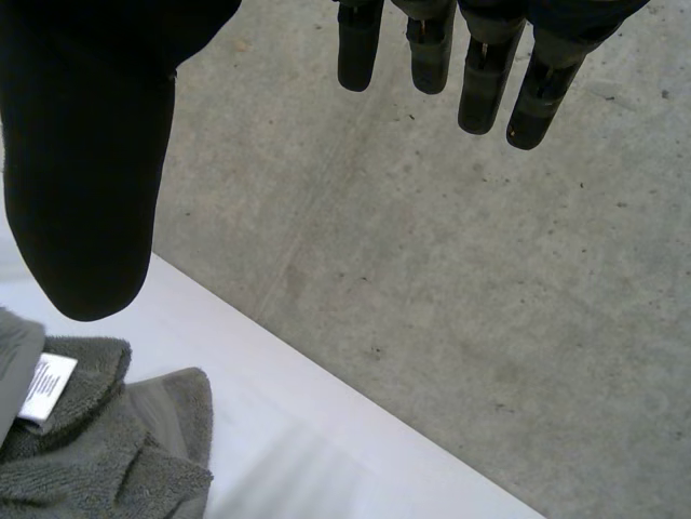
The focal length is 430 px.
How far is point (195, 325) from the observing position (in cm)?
67.1

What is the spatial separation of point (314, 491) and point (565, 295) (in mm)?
432

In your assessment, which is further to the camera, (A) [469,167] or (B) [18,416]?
(A) [469,167]

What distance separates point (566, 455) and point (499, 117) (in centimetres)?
50.8

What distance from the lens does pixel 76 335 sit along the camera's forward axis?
0.545 meters

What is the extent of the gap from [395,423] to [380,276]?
0.234 meters

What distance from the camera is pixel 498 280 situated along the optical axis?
63.6cm

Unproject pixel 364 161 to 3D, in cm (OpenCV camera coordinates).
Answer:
(3.6, -15.2, 68.5)

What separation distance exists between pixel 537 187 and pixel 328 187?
1.043 feet

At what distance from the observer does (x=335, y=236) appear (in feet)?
2.317

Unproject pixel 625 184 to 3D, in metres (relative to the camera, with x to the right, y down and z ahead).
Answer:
(0.390, -0.098, 0.580)

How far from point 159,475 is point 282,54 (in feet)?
2.114

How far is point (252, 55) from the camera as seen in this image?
2.399ft

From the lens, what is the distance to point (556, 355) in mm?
619

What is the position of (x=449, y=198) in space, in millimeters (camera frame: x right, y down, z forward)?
(165, -88, 650)

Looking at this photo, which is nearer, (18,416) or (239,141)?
(18,416)

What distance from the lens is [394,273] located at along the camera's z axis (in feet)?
2.235

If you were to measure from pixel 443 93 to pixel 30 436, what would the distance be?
0.627 m

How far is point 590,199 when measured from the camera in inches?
23.38

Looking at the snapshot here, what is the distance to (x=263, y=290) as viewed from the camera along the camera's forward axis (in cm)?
74.9
